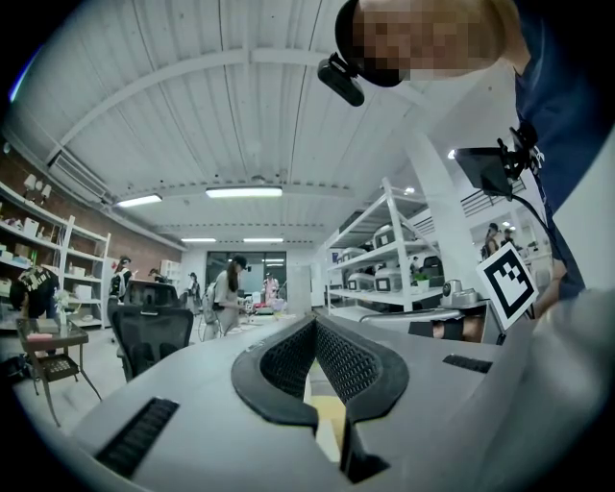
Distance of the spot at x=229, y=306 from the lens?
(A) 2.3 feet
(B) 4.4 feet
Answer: B
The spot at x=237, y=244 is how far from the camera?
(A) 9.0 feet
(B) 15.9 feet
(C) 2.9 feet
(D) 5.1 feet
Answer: B
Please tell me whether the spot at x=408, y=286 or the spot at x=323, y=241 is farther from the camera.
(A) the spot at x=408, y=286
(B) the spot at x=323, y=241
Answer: B
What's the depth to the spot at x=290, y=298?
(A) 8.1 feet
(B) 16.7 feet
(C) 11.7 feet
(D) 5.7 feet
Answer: B
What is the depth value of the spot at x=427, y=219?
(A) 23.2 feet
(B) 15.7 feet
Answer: B
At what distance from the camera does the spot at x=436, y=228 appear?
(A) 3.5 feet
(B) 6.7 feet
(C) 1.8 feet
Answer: A
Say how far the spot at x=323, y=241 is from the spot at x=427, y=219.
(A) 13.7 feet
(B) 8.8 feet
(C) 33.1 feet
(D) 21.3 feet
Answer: A
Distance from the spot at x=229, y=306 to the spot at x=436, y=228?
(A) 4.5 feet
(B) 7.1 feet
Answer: B
